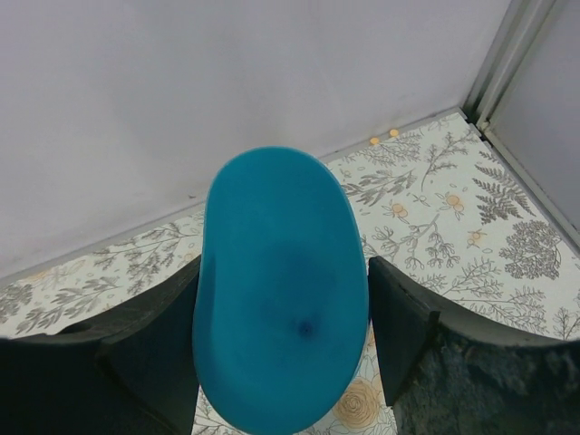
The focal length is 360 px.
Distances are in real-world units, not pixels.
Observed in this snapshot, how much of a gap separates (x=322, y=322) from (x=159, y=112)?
240 mm

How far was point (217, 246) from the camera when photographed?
12.7 centimetres

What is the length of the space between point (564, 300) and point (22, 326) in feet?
1.702

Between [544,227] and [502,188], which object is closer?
[544,227]

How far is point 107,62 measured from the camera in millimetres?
242

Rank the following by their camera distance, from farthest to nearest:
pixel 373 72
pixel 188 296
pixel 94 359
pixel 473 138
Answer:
pixel 473 138 → pixel 373 72 → pixel 188 296 → pixel 94 359

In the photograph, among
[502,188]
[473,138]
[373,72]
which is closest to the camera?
[373,72]

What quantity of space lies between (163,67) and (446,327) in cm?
26.3

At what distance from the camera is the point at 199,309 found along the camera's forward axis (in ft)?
0.385

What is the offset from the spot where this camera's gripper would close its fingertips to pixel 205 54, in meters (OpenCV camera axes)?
(-0.065, -0.144, 0.115)

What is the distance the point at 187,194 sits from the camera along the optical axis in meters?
0.393

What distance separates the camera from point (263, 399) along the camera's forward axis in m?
0.116

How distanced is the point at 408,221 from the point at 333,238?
9.89 inches

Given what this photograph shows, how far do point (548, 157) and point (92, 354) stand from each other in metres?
0.458

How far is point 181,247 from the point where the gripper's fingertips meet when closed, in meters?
0.256

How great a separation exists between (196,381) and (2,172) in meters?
0.278

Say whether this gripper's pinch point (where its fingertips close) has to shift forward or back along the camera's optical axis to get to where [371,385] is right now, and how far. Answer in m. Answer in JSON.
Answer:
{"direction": "forward", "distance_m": 0.150}

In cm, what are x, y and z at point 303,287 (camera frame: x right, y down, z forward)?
(0.4, 2.4, 13.0)

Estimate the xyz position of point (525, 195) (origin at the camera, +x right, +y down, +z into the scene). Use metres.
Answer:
(0.240, -0.027, 0.363)

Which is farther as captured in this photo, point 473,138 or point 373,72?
point 473,138

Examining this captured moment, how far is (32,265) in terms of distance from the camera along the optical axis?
38.4 centimetres

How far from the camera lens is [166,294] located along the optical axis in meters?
0.102

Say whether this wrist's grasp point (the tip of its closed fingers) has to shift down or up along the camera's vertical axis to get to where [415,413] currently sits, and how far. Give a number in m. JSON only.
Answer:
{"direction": "down", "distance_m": 0.031}

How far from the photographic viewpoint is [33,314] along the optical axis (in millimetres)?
358

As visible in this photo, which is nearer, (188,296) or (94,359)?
(94,359)

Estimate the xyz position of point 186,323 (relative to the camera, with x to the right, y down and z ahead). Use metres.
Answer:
(-0.032, 0.031, 0.107)

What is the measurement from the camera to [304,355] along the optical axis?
0.401ft
